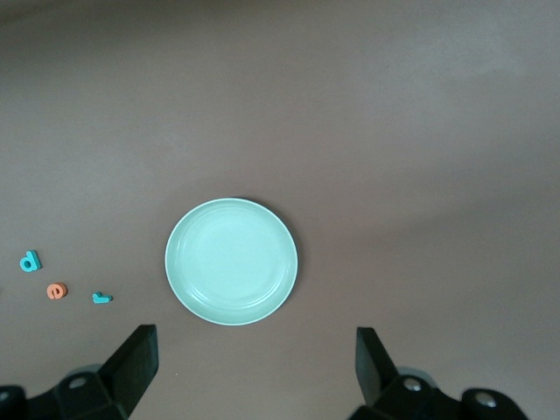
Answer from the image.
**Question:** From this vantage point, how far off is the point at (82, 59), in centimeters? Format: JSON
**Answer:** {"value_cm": 49}

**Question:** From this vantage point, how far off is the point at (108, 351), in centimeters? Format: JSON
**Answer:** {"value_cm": 56}

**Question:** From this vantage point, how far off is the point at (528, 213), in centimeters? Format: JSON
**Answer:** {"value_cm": 52}

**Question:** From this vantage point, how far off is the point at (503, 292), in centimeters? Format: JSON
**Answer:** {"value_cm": 54}

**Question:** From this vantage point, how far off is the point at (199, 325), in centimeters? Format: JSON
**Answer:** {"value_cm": 55}

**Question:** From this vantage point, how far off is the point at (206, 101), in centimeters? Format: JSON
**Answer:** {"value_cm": 49}

